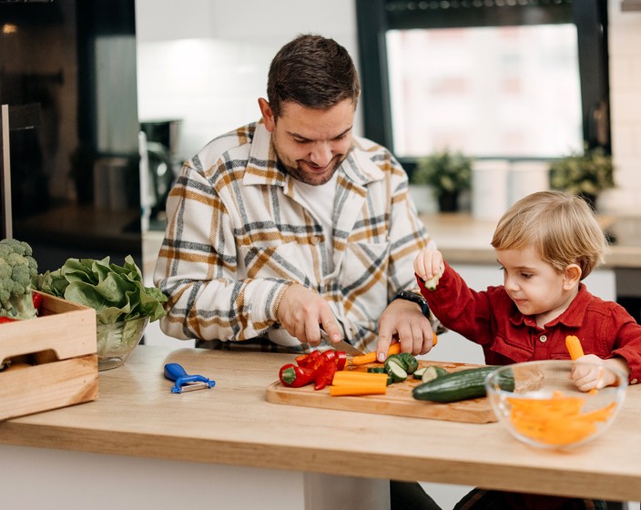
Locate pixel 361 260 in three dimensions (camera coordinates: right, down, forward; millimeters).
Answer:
(107, 13, 2439)

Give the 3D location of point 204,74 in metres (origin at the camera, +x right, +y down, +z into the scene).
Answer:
(-0.52, -0.80, 4.20)

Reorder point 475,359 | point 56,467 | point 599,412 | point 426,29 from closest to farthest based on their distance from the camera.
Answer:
1. point 599,412
2. point 56,467
3. point 475,359
4. point 426,29

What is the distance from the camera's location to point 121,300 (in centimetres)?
206

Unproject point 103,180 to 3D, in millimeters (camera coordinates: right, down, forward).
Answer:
(-610, -208, 2656)

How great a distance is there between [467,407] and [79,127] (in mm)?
1389

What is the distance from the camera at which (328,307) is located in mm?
2051

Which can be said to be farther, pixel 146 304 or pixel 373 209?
pixel 373 209

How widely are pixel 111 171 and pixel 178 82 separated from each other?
1.62 m

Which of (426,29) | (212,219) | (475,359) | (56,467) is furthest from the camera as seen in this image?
(426,29)

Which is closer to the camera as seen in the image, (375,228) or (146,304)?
(146,304)

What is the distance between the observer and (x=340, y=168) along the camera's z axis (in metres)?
2.45

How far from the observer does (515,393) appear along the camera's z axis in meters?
1.62

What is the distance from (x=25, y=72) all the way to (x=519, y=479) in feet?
5.12

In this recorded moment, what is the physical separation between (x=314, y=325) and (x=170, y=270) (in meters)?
0.47

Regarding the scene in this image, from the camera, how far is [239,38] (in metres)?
4.10

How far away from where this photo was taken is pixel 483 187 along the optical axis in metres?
4.15

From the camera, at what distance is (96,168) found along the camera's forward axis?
2.62m

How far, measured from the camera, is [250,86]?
418 cm

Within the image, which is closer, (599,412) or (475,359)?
(599,412)

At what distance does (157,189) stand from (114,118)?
56.1 inches

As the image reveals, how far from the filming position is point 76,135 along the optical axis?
254 cm

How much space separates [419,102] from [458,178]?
44 cm
